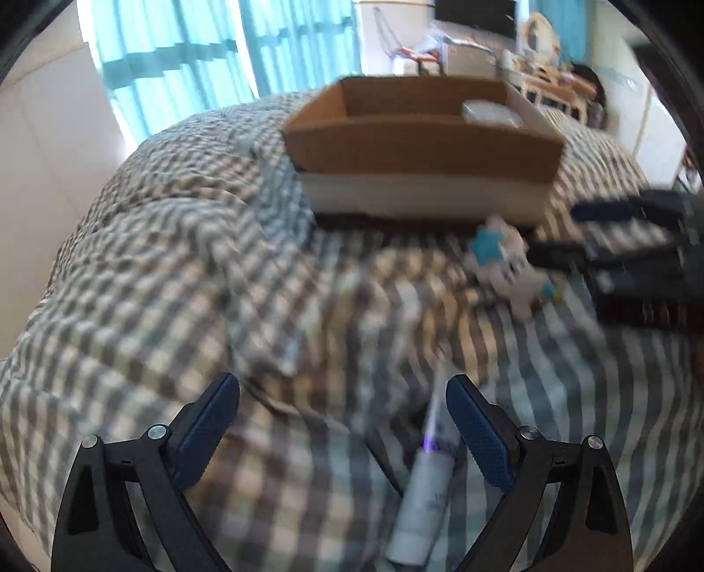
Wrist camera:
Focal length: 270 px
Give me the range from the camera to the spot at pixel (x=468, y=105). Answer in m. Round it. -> Roughly 0.19 metres
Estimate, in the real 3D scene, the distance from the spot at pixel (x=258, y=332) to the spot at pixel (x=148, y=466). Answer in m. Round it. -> Roughly 0.10 metres
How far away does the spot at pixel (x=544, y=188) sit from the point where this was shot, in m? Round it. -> Roughly 0.15 metres
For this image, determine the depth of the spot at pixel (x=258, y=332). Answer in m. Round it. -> Roughly 0.14 metres
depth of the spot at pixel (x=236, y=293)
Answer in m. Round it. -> Roughly 0.15 metres
